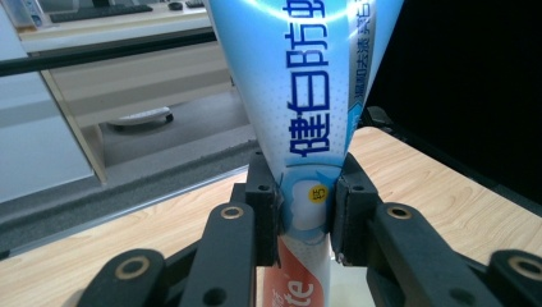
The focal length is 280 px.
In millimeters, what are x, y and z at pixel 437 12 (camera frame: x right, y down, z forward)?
(659, -560, 1089)

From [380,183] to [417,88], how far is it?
103.2cm

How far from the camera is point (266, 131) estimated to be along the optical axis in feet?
0.265

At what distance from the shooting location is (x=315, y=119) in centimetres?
7.8

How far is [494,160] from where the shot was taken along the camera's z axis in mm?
1040

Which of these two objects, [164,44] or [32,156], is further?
[32,156]

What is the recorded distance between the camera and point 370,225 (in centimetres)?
7.7

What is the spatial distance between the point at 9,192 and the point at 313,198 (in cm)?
173.6

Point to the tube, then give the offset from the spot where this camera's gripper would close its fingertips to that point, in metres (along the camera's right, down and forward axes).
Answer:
[301,96], offset (-0.001, -0.023, -0.038)

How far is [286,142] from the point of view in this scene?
81 mm

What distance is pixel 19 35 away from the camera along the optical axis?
3.349 feet

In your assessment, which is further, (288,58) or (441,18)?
(441,18)

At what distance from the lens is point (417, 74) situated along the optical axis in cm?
127.7

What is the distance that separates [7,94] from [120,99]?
1.331 ft

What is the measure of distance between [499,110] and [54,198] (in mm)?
1940

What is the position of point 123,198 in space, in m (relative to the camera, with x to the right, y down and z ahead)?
(-0.749, 0.229, 1.398)

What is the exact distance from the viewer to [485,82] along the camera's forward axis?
988 mm

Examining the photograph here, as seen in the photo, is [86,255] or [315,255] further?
[86,255]
